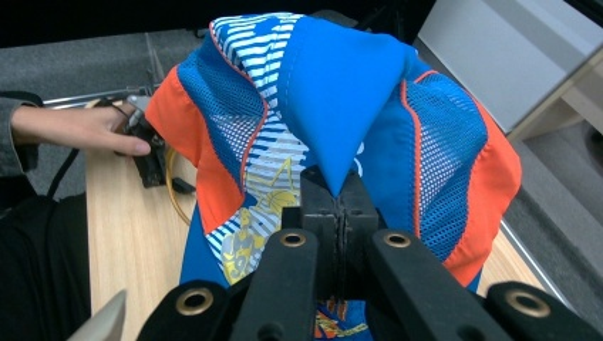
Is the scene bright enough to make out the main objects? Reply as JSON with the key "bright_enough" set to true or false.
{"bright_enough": true}

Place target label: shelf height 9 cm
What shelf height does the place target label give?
9 cm

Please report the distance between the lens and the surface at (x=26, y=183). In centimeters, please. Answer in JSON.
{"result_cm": 55.2}

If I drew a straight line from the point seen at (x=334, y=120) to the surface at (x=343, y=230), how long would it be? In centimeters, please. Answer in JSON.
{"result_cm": 4.2}

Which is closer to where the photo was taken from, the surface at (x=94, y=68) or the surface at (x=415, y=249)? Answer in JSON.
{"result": "surface at (x=415, y=249)"}

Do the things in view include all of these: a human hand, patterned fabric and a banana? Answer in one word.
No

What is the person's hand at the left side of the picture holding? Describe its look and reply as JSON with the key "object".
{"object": "small black device"}

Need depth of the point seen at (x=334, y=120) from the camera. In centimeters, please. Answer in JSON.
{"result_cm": 10.7}

